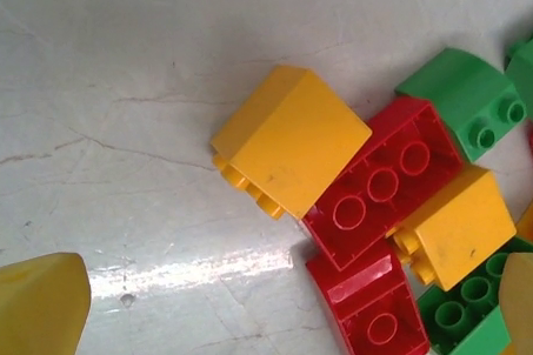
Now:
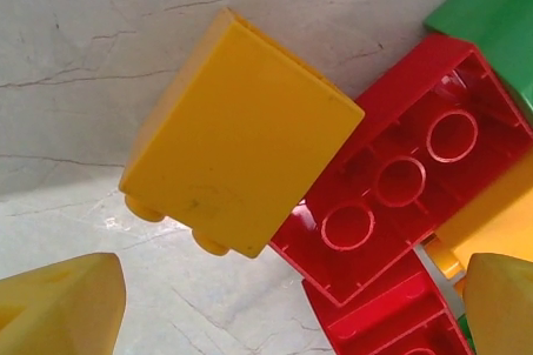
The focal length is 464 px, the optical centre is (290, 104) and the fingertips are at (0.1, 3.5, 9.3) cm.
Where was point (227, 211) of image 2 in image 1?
[289, 185]
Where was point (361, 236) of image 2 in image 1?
[357, 220]
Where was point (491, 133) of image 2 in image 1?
[435, 161]
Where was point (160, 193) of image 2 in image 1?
[253, 167]
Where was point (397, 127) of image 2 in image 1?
[383, 148]
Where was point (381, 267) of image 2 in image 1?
[368, 244]
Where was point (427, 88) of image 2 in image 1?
[402, 125]
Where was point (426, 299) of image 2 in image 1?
[391, 273]
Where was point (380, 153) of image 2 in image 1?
[371, 165]
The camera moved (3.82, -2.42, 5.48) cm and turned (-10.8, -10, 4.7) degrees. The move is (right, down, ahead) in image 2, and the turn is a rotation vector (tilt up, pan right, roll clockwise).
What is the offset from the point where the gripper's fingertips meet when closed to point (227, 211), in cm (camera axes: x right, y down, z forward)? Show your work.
Same point in image 1: (289, 185)
Lens distortion: small
Without the rotation = (289, 185) rotated by (10.8, 10, -4.7) degrees = (373, 94)
Parallax in x = 373 − 227 = 146 px
Pixels from centre = 373 − 290 = 83 px
Depth = (focal length × move right − pixels from centre × move ahead) / parallax = (464 × 3.82 − 83 × 5.48) / 146 = (1772.48 − 454.84) / 146 = 1317.64 / 146 = 9.0 cm
Right of the camera = (x − centre x) × depth / focal length = (227 − 290) × 9.0 / 464 = -1.2 cm
Down from the camera = (y − centre y) × depth / focal length = (211 − 104) × 9.0 / 464 = 2.1 cm
From the fingertips = (right, down, depth) − fingertips = (-1.2, 2.1, 9.0) − (0.1, 3.5, 9.3) = (-1.3, -1.4, -0.3) cm
If I closed now, would that point be between the fingertips? maybe
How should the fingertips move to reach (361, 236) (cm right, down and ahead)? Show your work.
Same point in image 1: (357, 220)
Lens distortion: small
Without the rotation = (357, 220) rotated by (10.8, 10, -4.7) degrees = (446, 124)
Parallax in y = 124 − 236 = -112 px
Pixels from centre = 124 − 104 = 20 px
Depth = (focal length × move down − pixels from centre × move ahead) / parallax = (464 × (-2.42) − 20 × 5.48) / (-112) = (-1122.88 − 109.6) / (-112) = -1232.48 / (-112) = 11.0 cm
Right of the camera = (x − centre x) × depth / focal length = (361 − 290) × 11.0 / 464 = 1.7 cm
Down from the camera = (y − centre y) × depth / focal length = (236 − 104) × 11.0 / 464 = 3.1 cm
From the fingertips = (right, down, depth) − fingertips = (1.7, 3.1, 11.0) − (0.1, 3.5, 9.3) = (1.6, -0.4, 1.7) cm
If I closed now, would that point be between the fingertips? no
